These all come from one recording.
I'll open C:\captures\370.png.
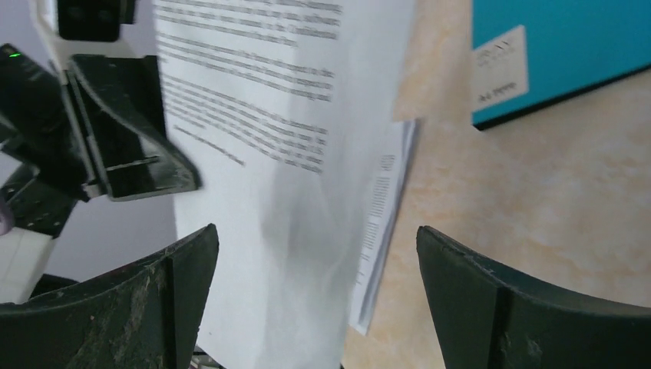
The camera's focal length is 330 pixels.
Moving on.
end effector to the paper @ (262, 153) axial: 3.1 centimetres
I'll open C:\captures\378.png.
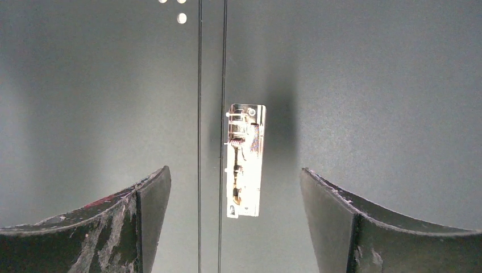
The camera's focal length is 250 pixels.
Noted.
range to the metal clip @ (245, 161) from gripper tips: 6.7 centimetres
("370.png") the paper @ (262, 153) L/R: left
